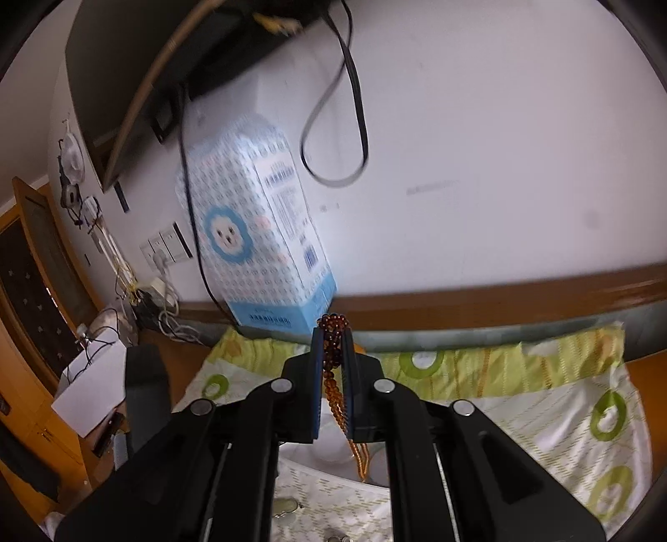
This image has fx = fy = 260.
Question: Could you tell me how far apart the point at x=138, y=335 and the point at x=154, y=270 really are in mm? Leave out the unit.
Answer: 442

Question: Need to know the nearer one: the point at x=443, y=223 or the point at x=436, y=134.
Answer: point at x=436, y=134

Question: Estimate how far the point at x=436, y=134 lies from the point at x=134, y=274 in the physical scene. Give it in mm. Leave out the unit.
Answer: 951

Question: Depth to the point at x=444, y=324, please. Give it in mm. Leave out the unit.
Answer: 290

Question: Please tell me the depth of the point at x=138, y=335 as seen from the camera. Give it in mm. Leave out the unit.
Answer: 814

